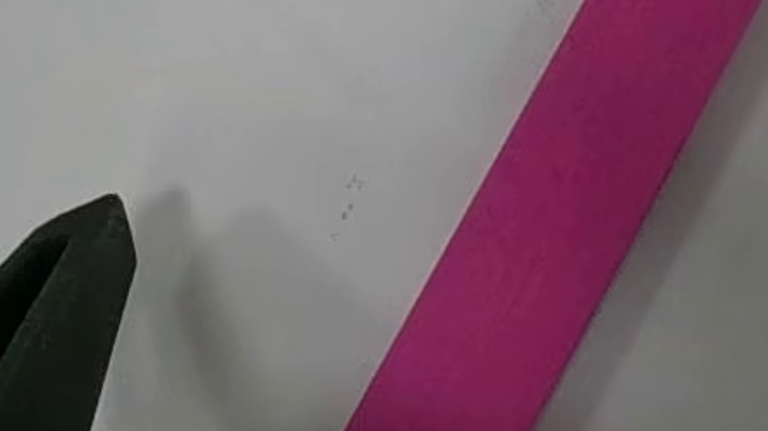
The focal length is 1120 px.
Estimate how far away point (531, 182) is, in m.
0.127
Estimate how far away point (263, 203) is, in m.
0.138
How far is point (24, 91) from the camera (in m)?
0.144
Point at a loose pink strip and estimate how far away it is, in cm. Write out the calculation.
Position in the image: (552, 225)
Edge pixels: (476, 193), (618, 271)
Size in the image = √((618 − 476)² + (271 − 193)²) = 162 px
Physical size ≈ 1.8 cm
Distance from the camera = focal length × physical size ÷ size in the image = 1120 × 1.8 ÷ 162 = 12.4 cm
